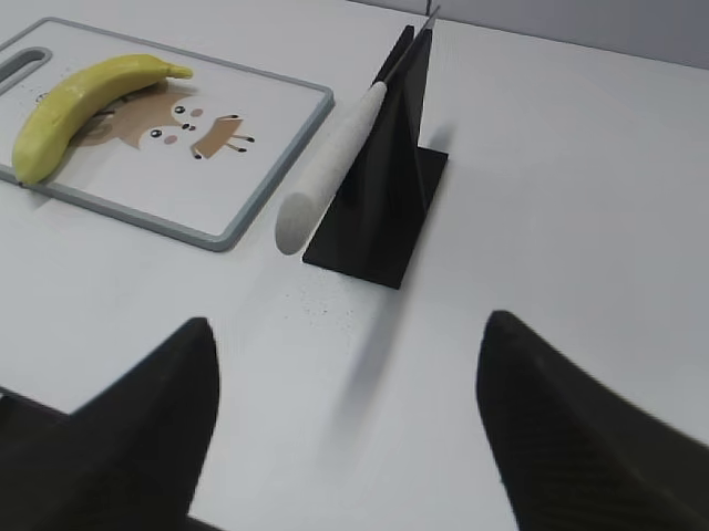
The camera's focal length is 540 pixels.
Is point (532, 347) nearer to the point the photo was taken from than point (581, 99)? Reply YES or NO.
YES

What's the range from the camera to point (668, 89)? (Unit: m) Digits only.
0.567

For the log: distance between point (647, 378) and point (532, 347)? (Unit: m) Digits only.
0.315

ok so point (178, 495) and point (647, 378), which one is further away from the camera in this shot
point (647, 378)

Identify the one closer to the camera: point (222, 138) or point (337, 503).
point (337, 503)

